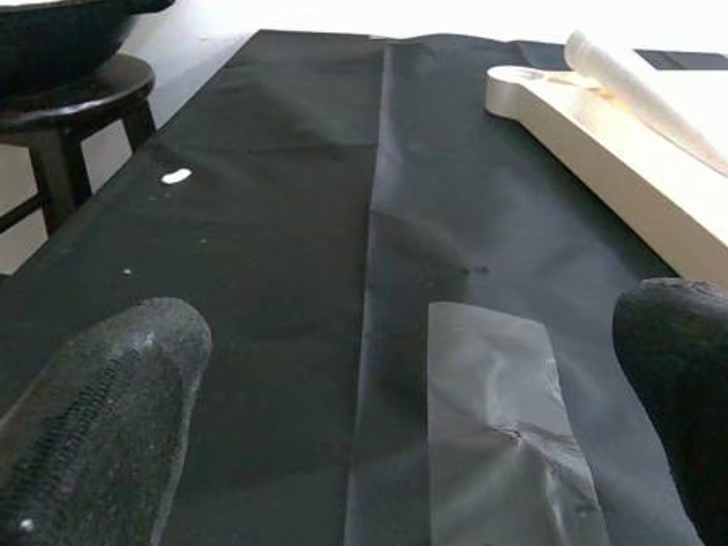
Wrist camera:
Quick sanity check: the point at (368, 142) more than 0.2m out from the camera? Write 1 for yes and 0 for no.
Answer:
1
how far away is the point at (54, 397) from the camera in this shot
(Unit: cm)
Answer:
Approximately 6.9cm.
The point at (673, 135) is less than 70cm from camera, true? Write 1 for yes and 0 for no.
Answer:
1
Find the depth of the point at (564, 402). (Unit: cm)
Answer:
24.2cm, roughly.
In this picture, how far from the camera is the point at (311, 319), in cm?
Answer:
It's roughly 29.2cm from the lens.
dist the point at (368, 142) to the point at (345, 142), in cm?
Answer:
Somewhere around 1.7cm.
